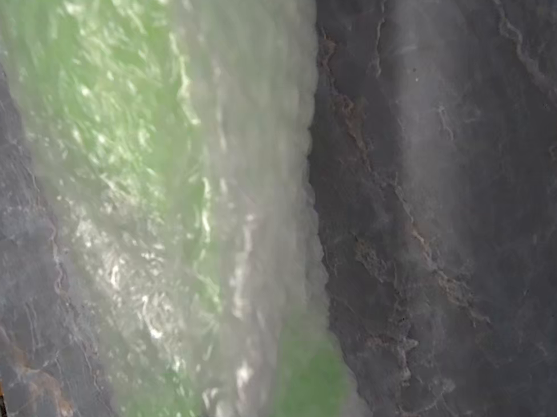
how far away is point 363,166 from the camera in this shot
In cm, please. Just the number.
17.1
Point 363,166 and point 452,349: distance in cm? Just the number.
8.6
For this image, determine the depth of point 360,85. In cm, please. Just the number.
16.7
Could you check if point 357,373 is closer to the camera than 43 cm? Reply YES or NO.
YES
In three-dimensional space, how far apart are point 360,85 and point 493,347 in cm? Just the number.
12.1
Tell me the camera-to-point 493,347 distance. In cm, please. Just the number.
18.5
